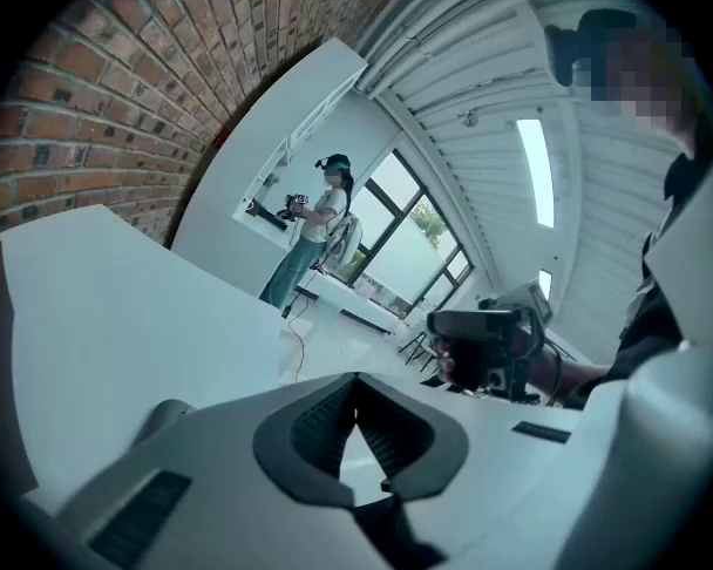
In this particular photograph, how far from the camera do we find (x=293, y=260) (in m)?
1.487

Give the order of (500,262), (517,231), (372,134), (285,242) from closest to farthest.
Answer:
(285,242), (372,134), (517,231), (500,262)

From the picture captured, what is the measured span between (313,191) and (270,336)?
79.96 inches

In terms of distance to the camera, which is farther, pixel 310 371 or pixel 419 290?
pixel 419 290

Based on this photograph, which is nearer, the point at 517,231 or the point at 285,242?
the point at 285,242

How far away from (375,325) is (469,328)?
3.222 meters

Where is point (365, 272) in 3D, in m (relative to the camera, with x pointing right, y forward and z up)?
(0.158, 3.173, 0.222)

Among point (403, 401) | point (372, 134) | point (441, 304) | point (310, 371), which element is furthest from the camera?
point (441, 304)

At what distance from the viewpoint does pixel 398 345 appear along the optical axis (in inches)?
124.43

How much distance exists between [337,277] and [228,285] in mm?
2633

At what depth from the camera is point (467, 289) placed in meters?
4.066

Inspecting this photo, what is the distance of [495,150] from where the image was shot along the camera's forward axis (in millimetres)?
1420

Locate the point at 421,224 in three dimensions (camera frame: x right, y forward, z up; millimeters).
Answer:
(1226, 3154, 1143)

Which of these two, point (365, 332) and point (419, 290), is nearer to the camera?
point (365, 332)

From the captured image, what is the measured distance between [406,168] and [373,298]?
2411 millimetres

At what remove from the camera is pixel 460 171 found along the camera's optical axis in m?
2.178

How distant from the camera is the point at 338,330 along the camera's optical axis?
240.7 centimetres

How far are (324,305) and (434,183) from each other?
265.1 centimetres

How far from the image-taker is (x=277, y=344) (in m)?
0.355

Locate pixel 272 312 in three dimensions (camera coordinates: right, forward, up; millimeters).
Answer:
(-219, 435, -72)

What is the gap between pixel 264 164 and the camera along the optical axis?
740mm

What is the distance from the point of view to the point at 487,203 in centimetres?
229.1

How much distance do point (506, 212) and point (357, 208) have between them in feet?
7.555
